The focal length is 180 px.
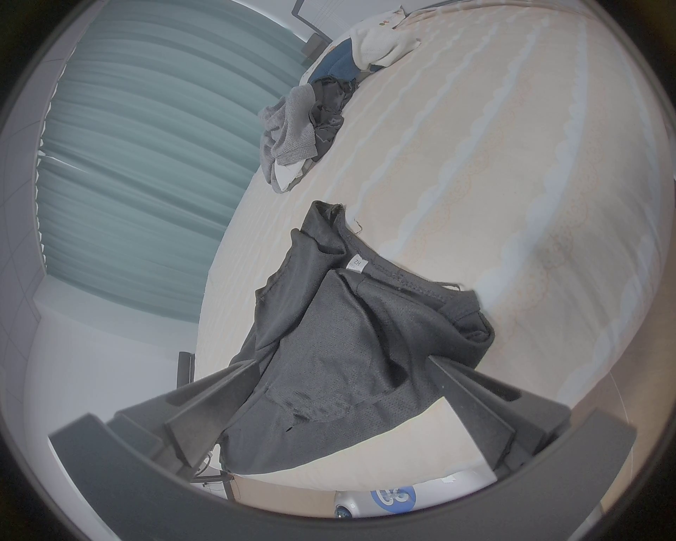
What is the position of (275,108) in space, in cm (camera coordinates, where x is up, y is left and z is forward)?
(33.7, 12.9, 29.0)

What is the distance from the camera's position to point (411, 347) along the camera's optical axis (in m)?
0.101

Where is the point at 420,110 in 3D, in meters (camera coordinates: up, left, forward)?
(0.188, -0.097, 0.159)

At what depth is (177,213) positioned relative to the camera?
4.122 ft

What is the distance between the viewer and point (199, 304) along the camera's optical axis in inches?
77.60

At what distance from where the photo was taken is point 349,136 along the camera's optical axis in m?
0.258

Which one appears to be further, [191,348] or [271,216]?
[191,348]

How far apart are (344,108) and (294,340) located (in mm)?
465

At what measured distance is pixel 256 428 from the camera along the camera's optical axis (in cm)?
19.4

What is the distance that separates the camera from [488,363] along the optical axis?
0.074 m

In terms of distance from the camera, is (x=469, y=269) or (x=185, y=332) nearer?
(x=469, y=269)

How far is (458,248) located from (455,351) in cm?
6.3

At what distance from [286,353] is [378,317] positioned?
0.397 ft

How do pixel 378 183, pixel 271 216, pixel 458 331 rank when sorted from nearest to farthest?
pixel 458 331
pixel 378 183
pixel 271 216

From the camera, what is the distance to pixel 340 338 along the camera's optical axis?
140mm

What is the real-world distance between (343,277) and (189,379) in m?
2.651

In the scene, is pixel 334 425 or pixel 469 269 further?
pixel 334 425

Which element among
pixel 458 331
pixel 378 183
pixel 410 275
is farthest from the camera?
pixel 378 183

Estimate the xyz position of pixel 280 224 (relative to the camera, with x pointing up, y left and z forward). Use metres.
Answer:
(0.091, 0.113, 0.347)

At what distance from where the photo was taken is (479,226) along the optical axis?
0.318 feet

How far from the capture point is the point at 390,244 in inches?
5.77

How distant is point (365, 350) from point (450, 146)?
0.596 ft

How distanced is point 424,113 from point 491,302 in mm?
208
